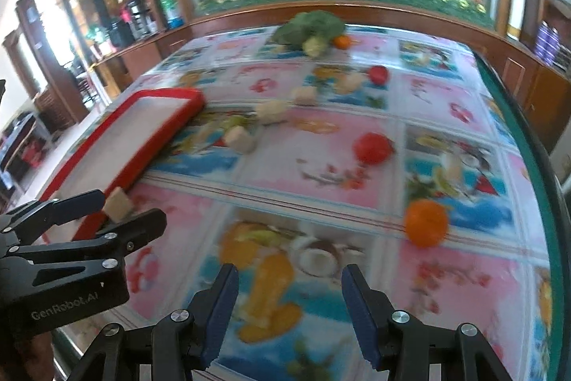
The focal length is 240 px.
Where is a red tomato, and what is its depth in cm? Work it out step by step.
Location: (372, 149)
Edge pixels: (363, 134), (382, 162)
Apparent size = sqrt((382 - 363)**2 + (162 - 134)**2) = 34 px
Actual size ~ 3.0 cm
Distance = focal length * actual size / apparent size = 240 * 3.0 / 34 = 21.2 cm
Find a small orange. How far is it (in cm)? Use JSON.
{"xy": [427, 217], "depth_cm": 15.0}
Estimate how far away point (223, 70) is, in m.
0.401
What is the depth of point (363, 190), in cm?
20.2
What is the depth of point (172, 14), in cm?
103.4
